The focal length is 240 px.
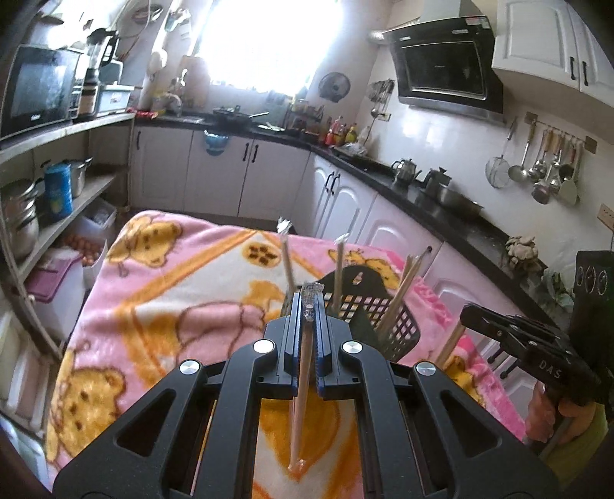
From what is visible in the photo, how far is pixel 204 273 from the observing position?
0.417 meters

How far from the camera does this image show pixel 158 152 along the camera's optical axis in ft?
4.046

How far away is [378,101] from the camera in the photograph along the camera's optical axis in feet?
5.664

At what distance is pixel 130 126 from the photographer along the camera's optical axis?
1.033m

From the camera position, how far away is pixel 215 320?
0.330 meters

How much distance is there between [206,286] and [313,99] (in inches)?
79.60

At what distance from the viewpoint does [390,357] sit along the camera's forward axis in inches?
11.20

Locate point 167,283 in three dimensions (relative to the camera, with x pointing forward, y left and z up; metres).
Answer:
(0.360, 0.243, -0.068)

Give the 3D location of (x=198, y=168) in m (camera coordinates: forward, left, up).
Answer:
(1.395, 0.717, 0.503)

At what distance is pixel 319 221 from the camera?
55.83 inches

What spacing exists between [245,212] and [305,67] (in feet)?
4.811

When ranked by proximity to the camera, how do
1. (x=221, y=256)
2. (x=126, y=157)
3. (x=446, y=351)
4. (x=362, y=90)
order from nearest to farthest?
(x=446, y=351) < (x=221, y=256) < (x=126, y=157) < (x=362, y=90)

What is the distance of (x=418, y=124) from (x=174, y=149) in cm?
164.7

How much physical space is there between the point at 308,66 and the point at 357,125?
749 mm

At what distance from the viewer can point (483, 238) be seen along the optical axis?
68.9 centimetres

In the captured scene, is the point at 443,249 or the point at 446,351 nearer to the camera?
the point at 446,351

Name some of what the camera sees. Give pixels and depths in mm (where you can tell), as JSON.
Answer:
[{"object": "dark counter", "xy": [436, 215], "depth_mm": 704}, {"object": "pink bear blanket", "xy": [173, 292], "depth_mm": 348}, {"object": "black mesh utensil basket", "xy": [368, 311]}]

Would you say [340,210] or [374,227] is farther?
[340,210]
